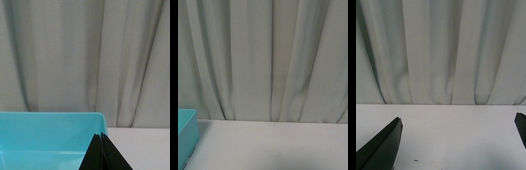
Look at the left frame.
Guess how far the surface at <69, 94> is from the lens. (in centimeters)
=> Maybe 46.1 cm.
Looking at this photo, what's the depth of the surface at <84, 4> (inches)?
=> The depth is 14.7 in.
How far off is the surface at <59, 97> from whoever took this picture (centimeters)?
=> The surface at <59, 97> sits about 46.5 cm away.
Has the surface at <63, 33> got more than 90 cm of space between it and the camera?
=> no
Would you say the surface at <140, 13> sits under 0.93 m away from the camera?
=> yes
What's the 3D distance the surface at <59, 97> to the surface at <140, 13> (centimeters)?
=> Estimated: 24.2 cm.
